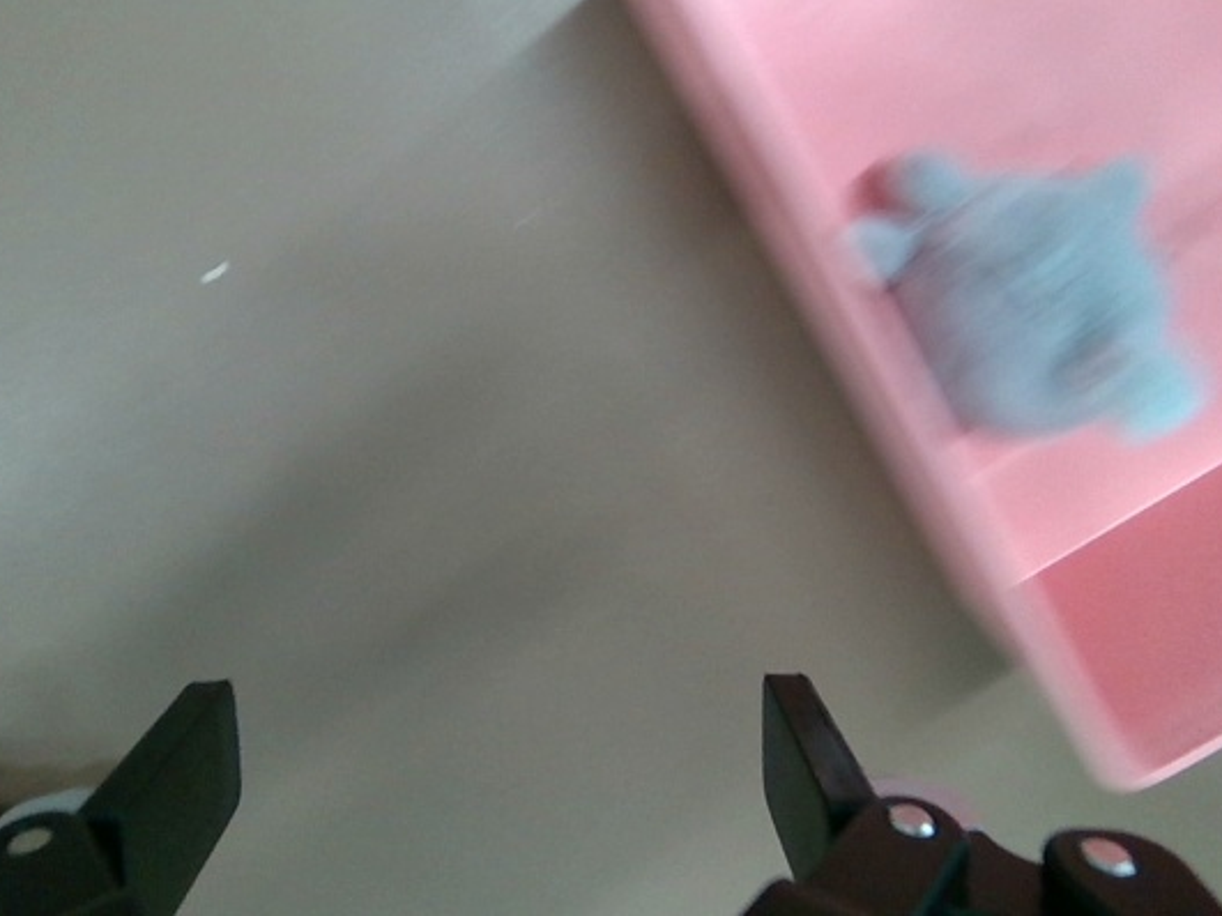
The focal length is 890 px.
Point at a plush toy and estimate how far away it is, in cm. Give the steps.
Location: (1022, 277)
Opposite edges: (1023, 433), (1034, 178)
Size in pixels = sqrt((1034 - 1023)^2 + (433 - 178)^2) = 255 px
Actual size: about 9.8 cm
Distance = focal length * actual size / size in pixels = 890 * 9.8 / 255 = 34.2 cm
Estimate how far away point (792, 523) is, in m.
0.359
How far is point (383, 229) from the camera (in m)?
0.318
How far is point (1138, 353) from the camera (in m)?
0.337
